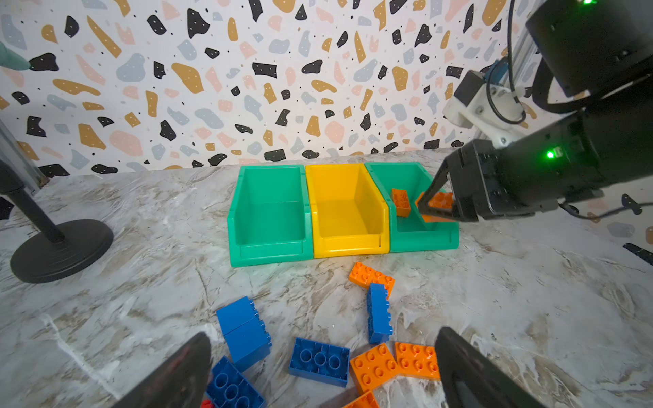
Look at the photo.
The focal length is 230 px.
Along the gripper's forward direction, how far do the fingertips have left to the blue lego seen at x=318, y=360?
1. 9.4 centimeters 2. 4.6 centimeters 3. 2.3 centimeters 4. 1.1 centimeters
1.
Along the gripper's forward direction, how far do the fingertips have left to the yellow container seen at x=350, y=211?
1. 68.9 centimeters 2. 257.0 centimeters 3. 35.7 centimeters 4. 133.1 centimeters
3.
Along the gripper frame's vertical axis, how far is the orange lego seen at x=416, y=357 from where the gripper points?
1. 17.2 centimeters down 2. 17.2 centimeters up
1.
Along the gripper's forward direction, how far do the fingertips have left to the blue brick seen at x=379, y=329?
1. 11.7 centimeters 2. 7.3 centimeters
1.
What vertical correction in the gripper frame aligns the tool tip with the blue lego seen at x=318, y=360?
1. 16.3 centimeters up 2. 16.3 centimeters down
2.
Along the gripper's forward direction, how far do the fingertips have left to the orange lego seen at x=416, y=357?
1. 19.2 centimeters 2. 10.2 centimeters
2.
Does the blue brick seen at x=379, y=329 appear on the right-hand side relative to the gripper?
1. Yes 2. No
1.
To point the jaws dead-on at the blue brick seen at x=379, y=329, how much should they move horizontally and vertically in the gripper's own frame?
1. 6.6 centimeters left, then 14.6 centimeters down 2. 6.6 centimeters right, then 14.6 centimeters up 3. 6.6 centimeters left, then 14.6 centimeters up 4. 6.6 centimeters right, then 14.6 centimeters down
4.
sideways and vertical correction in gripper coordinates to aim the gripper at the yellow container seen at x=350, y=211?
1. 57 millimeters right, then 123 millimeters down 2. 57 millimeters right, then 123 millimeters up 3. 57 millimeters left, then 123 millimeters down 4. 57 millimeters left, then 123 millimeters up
1.
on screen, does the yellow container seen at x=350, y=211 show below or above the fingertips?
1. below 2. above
2.
